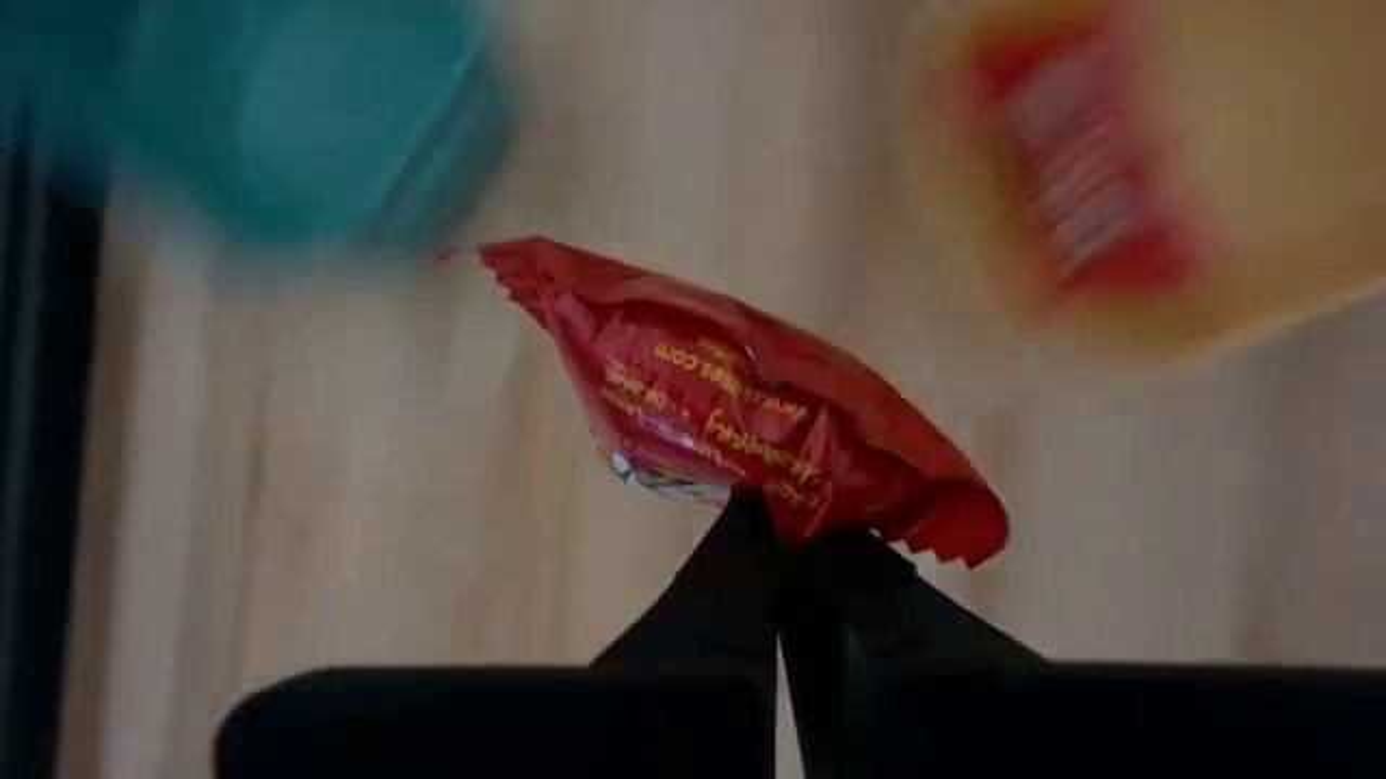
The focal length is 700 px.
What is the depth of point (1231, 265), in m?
0.205
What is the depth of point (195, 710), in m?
0.243
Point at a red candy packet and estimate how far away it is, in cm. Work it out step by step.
Pixel: (728, 401)
Edges: (703, 498), (772, 318)
Size in pixels = √((772 − 703)² + (498 − 318)²) = 193 px
Physical size ≈ 2.7 cm
Depth = focal length × physical size ÷ size in pixels = 700 × 2.7 ÷ 193 = 9.8 cm
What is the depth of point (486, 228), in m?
0.229
